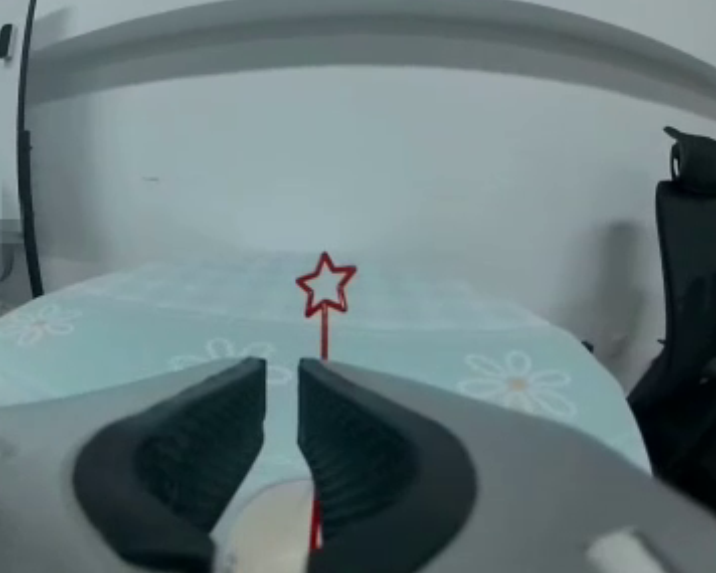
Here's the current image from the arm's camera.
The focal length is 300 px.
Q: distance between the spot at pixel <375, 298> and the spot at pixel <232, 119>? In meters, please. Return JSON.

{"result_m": 0.664}

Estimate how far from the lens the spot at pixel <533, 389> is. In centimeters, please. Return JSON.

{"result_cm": 39.7}

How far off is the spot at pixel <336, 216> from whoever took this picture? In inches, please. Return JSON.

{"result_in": 35.2}

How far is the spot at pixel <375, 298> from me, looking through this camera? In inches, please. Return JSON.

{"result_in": 25.5}

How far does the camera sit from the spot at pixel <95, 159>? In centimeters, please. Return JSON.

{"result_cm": 74.5}

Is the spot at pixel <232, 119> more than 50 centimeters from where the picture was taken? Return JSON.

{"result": true}

